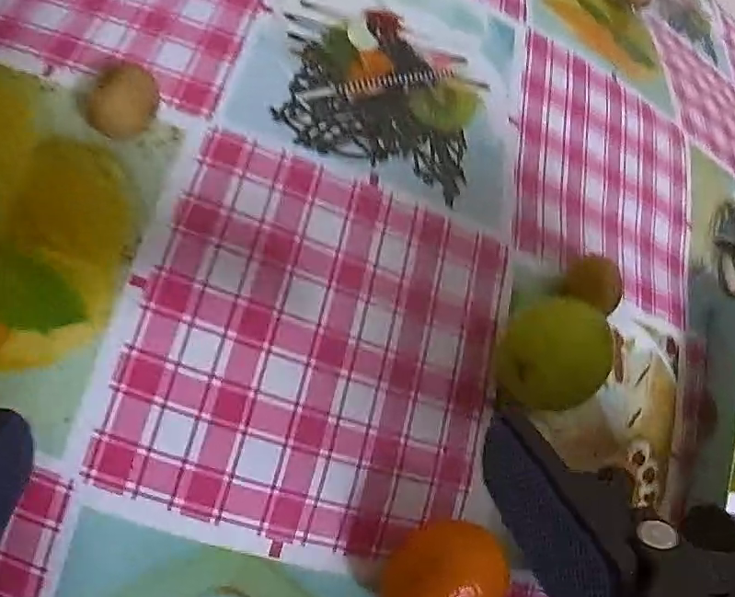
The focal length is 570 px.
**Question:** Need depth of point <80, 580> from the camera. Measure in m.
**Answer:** 0.126 metres

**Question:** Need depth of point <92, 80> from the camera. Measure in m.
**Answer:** 0.162 metres

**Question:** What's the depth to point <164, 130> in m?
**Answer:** 0.169 metres

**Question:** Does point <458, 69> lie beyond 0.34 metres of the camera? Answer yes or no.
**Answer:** No

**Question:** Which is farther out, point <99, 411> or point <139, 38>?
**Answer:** Point <139, 38>

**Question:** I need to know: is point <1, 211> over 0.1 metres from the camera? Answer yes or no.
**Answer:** Yes

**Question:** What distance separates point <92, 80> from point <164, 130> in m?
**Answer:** 0.032 metres

